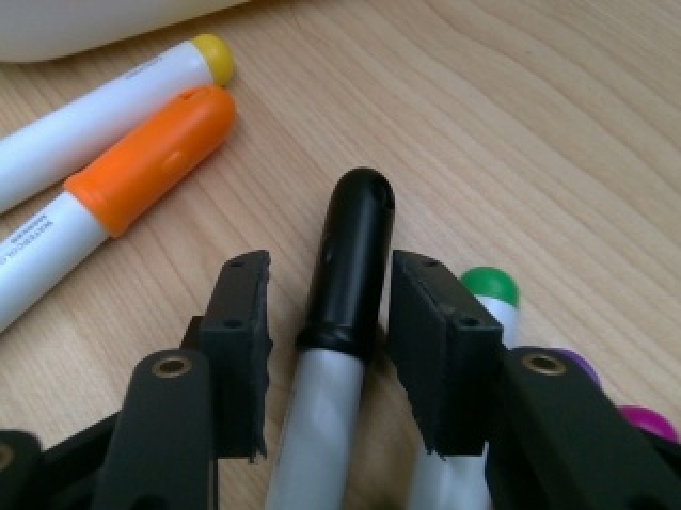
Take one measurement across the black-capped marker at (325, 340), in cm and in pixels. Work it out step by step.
Physical span ≈ 1.4 cm
Edge pixels: (297, 335), (373, 350)
Span in the image = √((373 − 297)² + (350 − 335)²) = 77 px
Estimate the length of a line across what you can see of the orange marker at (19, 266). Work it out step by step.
Physical span ≈ 1.3 cm
Edge pixels: (1, 245), (41, 293)
Span in the image = √((41 − 1)² + (293 − 245)²) = 62 px
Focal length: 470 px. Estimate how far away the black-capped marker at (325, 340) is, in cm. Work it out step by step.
Depth = focal length × physical span ÷ span in the image = 470 × 1.4 ÷ 77 = 8.5 cm
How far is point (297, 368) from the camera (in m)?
0.086
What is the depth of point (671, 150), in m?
0.137
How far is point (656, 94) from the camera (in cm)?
14.4
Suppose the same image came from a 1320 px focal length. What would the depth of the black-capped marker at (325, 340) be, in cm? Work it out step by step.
Depth = focal length × physical span ÷ span in the image = 1320 × 1.4 ÷ 77 = 24.0 cm
